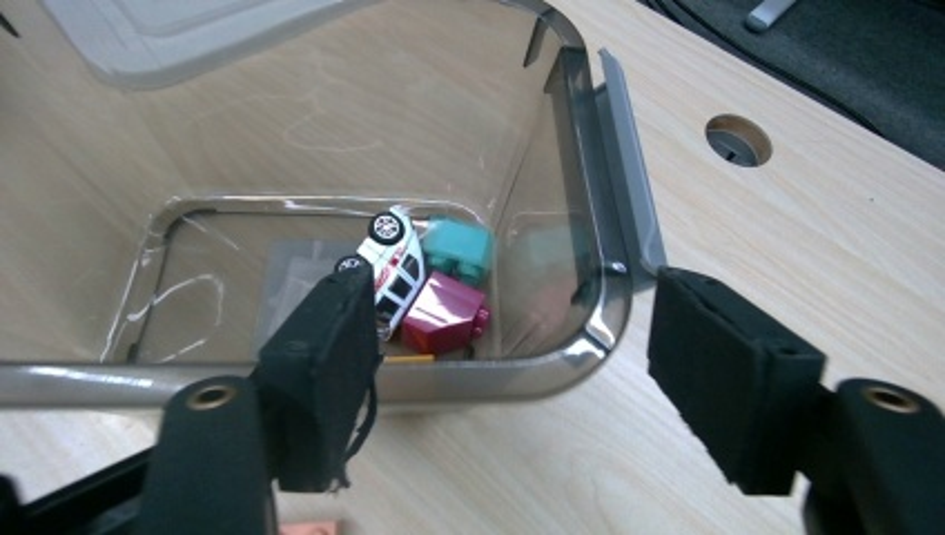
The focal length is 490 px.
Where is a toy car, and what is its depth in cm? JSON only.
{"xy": [446, 317], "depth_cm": 22.7}
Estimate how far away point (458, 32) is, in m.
0.204
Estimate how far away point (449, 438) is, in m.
0.237
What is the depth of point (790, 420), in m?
0.070
